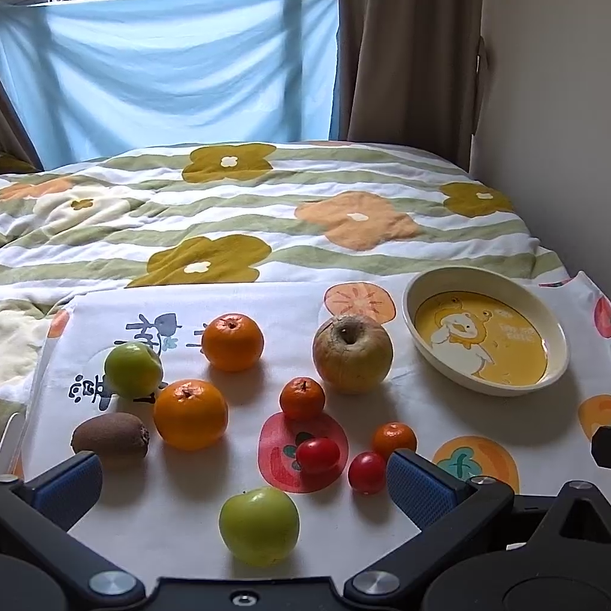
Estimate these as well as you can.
Pushing the small tangerine located at (302, 397) over toward the kiwi: right or left, camera view? -> left
To reach the kiwi starting at the small tangerine located at (302, 397), which would be the wrong way to move in the image, left or right? -> right
If you resized a life-size image of the big yellow-brown apple located at (352, 353) to match the actual dimensions of the small tangerine located at (302, 397), would you be enlarging it? -> no
If the big yellow-brown apple located at (352, 353) tows the orange located at (232, 342) behind it, which way is the pair heading in the image, left or right? -> right
Would shifting the big yellow-brown apple located at (352, 353) to the right, in the camera's view, reduce its clearance from the green apple located at (258, 525)? -> no
Working up from the photo's lower edge, would the green apple located at (258, 525) be met later than the big yellow-brown apple located at (352, 353)? -> no
